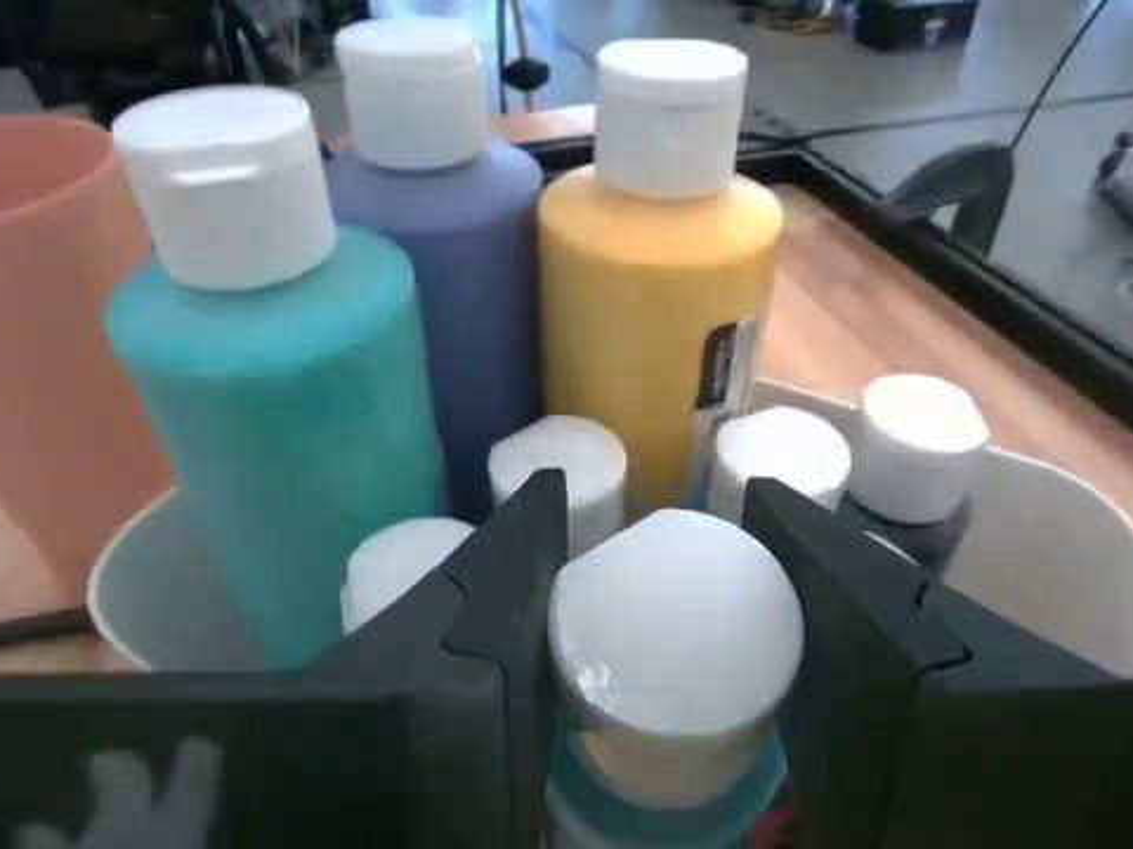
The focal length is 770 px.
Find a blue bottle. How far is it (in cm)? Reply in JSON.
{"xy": [265, 319], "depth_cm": 11.6}
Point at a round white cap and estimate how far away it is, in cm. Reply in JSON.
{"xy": [669, 79], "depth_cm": 12.8}
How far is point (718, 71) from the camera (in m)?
0.131
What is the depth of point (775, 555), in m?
0.089
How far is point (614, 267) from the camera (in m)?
0.140
